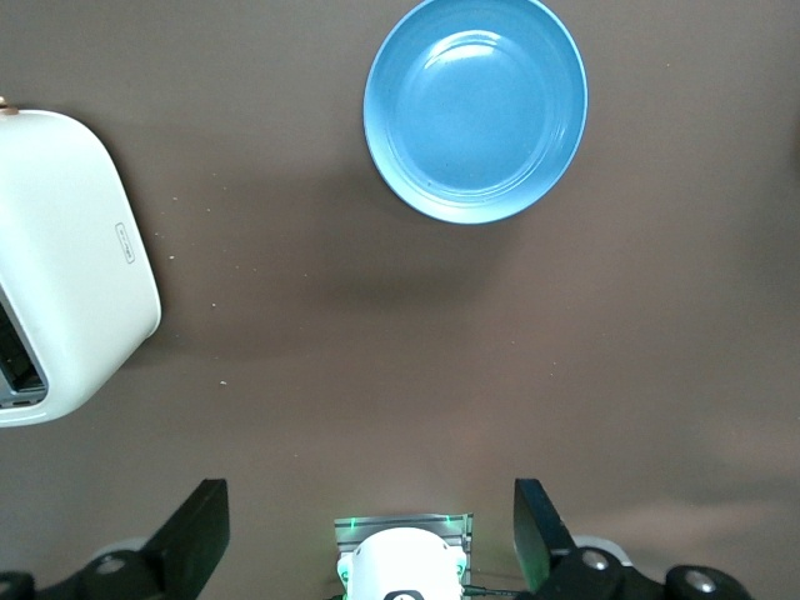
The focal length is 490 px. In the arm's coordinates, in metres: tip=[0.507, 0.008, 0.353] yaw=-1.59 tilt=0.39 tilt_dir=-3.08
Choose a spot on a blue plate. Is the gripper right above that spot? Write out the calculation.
Blue plate: at (475, 106)
Going straight down, the gripper lands at: (380, 203)
Gap right in the picture ≈ 0.090 m
Gap up in the picture ≈ 0.089 m
Picture right, in the arm's axes = (cos(yaw), sin(yaw)) = (cos(-1.59), sin(-1.59)) = (-0.019, -1.000)
Picture up, in the arm's axes = (-sin(yaw), cos(yaw)) = (1.000, -0.019)
Move = gap right × picture right + gap up × picture up = 0.090 × (-0.019, -1.000) + 0.089 × (1.000, -0.019) = (0.087, -0.092) m
Target = tip + move = (0.507, 0.008) + (0.087, -0.092) = (0.594, -0.084) m
Distance to move = √(0.087² + (-0.092)²) = 0.127 m
Lined up (within 0.02 m)? 0.127 ≥ 0.02, so no
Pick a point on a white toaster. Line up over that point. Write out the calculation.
White toaster: at (61, 261)
Going straight down, the gripper lands at: (380, 203)
Gap right in the picture ≈ -0.238 m
Gap up in the picture ≈ 0.000 m
Picture right, in the arm's axes = (cos(yaw), sin(yaw)) = (cos(-1.59), sin(-1.59)) = (-0.019, -1.000)
Picture up, in the arm's axes = (-sin(yaw), cos(yaw)) = (1.000, -0.019)
Move = gap right × picture right + gap up × picture up = -0.238 × (-0.019, -1.000) + 0.000 × (1.000, -0.019) = (0.005, 0.238) m
Target = tip + move = (0.507, 0.008) + (0.005, 0.238) = (0.512, 0.246) m
Distance to move = √(0.005² + 0.238²) = 0.238 m
Lined up before moving (within 0.02 m)? 0.238 ≥ 0.02, so no
